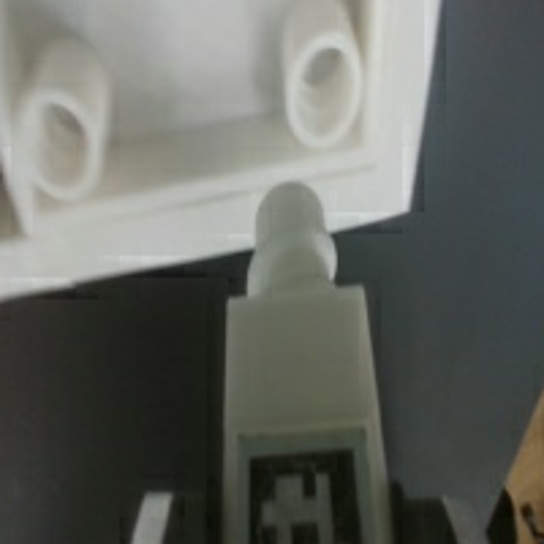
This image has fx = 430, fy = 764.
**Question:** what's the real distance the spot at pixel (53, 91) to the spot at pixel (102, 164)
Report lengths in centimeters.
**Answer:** 3.3

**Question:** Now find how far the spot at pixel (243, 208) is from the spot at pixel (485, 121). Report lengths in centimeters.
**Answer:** 14.0

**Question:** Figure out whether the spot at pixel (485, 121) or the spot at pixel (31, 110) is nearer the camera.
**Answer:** spot at pixel (31, 110)

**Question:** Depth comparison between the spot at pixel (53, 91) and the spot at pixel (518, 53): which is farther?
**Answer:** spot at pixel (518, 53)

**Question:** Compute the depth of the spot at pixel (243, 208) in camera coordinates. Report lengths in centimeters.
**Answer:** 20.8

